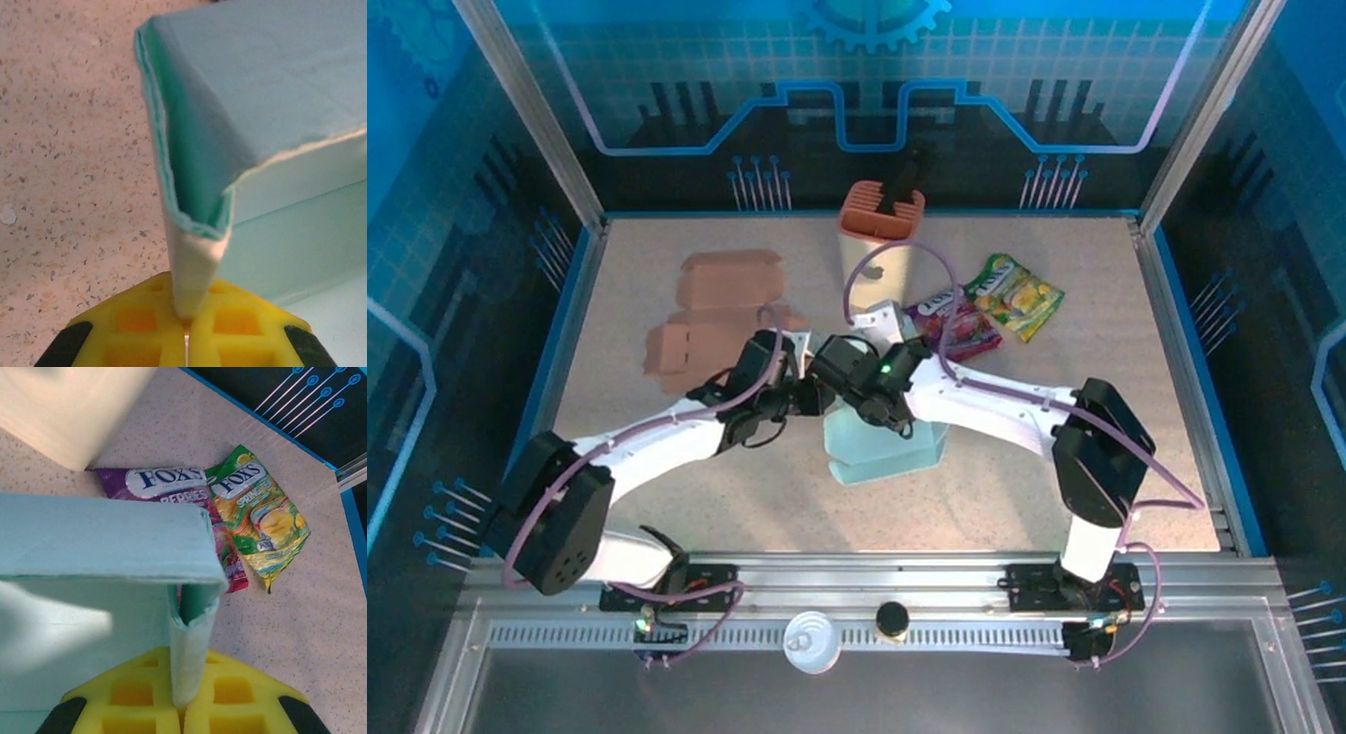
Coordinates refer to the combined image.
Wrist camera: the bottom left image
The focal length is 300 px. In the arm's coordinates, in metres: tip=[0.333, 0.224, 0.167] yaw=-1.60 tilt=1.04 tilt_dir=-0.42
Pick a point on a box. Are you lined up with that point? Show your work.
Box: at (69, 535)
Going straight down, the gripper lands at: (61, 687)
Gap right in the image ≈ -0.045 m, ignoring height (the point only appears right of the landing spot because of the viewpoint)
Gap up in the image ≈ 0.020 m
Image right, in the arm's axes = (cos(yaw), sin(yaw)) = (cos(-1.60), sin(-1.60)) = (-0.029, -1.000)
Image up, in the arm's axes = (-sin(yaw), cos(yaw)) = (1.000, -0.029)
Move = gap right × image right + gap up × image up = -0.045 × (-0.029, -1.000) + 0.020 × (1.000, -0.029) = (0.021, 0.044) m
New position = tip + move = (0.333, 0.224) + (0.021, 0.044) = (0.354, 0.268) m
Length of the move = √(0.021² + 0.044²) = 0.049 m
Lined up (within 0.02 m)? 0.049 ≥ 0.02, so no
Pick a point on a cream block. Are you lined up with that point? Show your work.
Cream block: at (61, 405)
Going straight down, the gripper lands at: (61, 687)
Gap right in the image ≈ -0.047 m
Gap up in the image ≈ 0.186 m
Image right, in the arm's axes = (cos(yaw), sin(yaw)) = (cos(-1.60), sin(-1.60)) = (-0.029, -1.000)
Image up, in the arm's axes = (-sin(yaw), cos(yaw)) = (1.000, -0.029)
Move = gap right × image right + gap up × image up = -0.047 × (-0.029, -1.000) + 0.186 × (1.000, -0.029) = (0.187, 0.042) m
New position = tip + move = (0.333, 0.224) + (0.187, 0.042) = (0.520, 0.266) m
Length of the move = √(0.187² + 0.042²) = 0.192 m
Lined up (within 0.02 m)? 0.192 ≥ 0.02, so no
